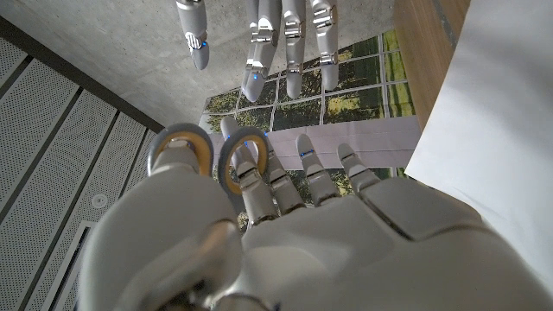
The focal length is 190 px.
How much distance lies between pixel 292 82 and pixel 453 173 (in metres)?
0.231

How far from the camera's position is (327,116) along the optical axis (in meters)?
0.678

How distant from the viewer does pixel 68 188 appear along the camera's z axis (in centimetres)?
100.3

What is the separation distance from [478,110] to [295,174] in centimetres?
47.1

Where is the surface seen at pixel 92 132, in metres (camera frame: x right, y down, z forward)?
(-1.033, -0.146, 1.111)

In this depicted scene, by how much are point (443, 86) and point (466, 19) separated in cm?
6.3

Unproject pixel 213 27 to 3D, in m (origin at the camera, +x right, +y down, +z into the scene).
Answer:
(-0.242, -0.509, 0.802)

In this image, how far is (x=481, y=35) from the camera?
6.45 inches

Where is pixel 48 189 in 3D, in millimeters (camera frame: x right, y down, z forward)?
(-1091, 132, 942)

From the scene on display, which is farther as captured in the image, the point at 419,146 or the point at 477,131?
the point at 419,146

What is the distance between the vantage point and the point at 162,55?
943 millimetres

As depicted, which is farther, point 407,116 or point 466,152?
point 407,116

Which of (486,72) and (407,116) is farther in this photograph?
(407,116)

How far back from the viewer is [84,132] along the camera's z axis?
1.077 m

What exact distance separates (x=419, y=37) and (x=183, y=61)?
957 millimetres

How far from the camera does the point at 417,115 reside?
539mm

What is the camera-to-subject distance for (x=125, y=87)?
1160 mm

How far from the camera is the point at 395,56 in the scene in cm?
66.4

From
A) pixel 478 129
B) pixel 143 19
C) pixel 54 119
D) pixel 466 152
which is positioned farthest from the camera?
pixel 54 119

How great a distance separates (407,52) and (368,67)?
130 millimetres

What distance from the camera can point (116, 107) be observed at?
121.9cm

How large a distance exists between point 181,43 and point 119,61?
1.294 feet

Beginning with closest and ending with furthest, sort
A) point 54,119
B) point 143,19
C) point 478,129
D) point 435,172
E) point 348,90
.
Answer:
point 478,129 < point 435,172 < point 348,90 < point 143,19 < point 54,119
